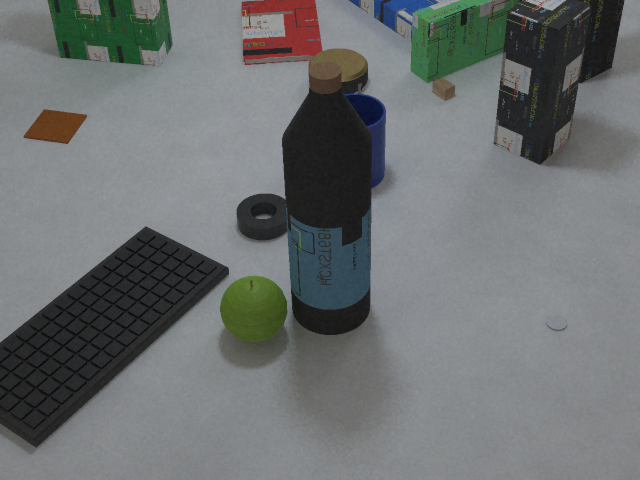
Looking at this photo, what's the depth of the tile at pixel x=55, y=126 (feet)? Number only. -> 4.7
Looking at this photo, what's the depth of the keyboard at pixel x=97, y=330 (feet)? Number only. -> 3.7
Looking at this photo, what's the depth of the block at pixel x=443, y=89 (feet)? Number only. -> 4.8
Looking at this photo, what's the depth of the spot at pixel x=629, y=4 (feet)? Number only. -> 5.4
Looking at this photo, what's the depth of the spot at pixel x=27, y=403 (feet)? Number only. -> 3.5
